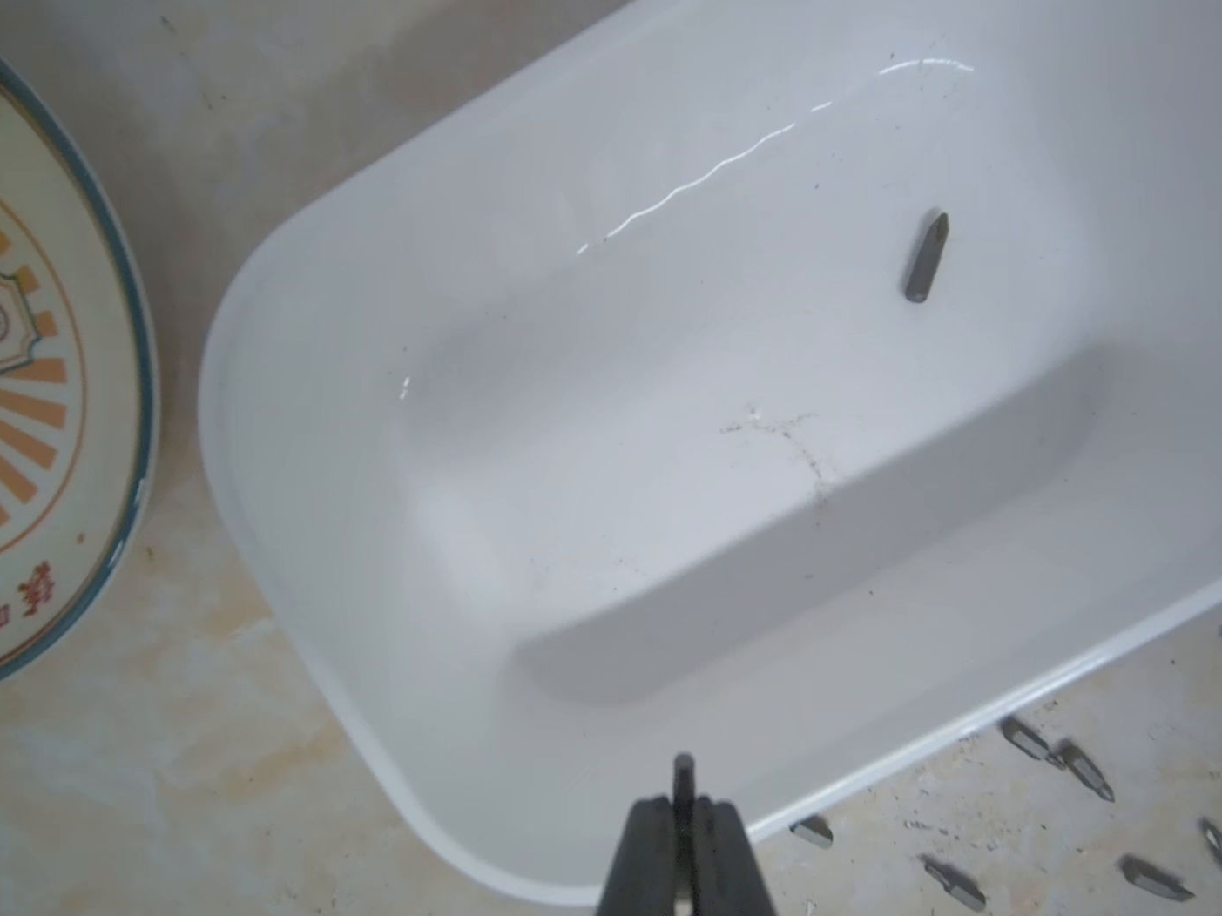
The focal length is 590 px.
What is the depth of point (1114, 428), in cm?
18.1
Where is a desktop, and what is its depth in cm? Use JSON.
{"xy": [83, 837], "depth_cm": 20.8}
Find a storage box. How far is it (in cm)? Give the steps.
Pixel: (235, 438)
Edge pixels: (630, 5), (1004, 715)
Size in pixels = √((1004 − 630)² + (715 − 5)²) = 802 px
True size ≈ 16.3 cm
Distance = focal length × true size ÷ size in pixels = 590 × 16.3 ÷ 802 = 12.0 cm
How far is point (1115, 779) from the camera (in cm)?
20.4
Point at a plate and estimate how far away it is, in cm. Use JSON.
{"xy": [145, 401], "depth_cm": 16.6}
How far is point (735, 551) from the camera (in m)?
0.191
